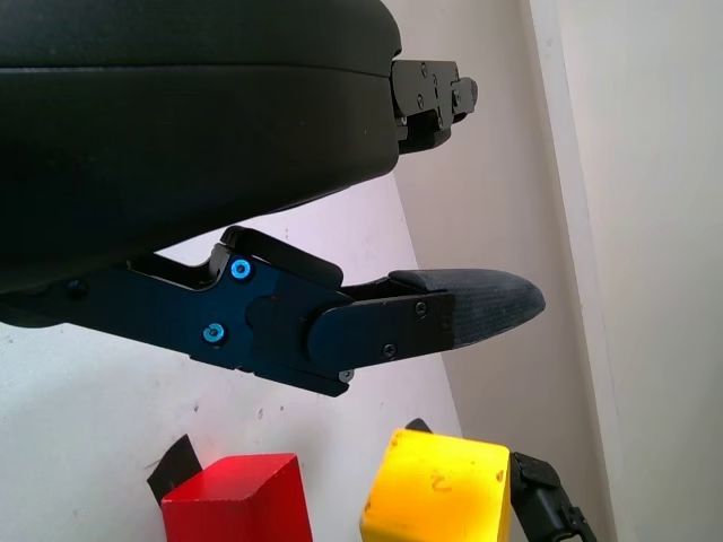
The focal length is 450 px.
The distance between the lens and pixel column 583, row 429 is 61.7 centimeters.
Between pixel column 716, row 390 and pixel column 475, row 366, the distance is 29.2 centimeters.
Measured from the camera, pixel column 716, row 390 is 54.5 centimeters away.
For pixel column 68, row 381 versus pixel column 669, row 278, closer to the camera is pixel column 68, row 381.
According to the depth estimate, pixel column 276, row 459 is 19.8 centimeters from the camera.
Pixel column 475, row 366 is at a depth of 62.8 centimeters.
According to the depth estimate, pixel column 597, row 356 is 56.9 centimeters from the camera.
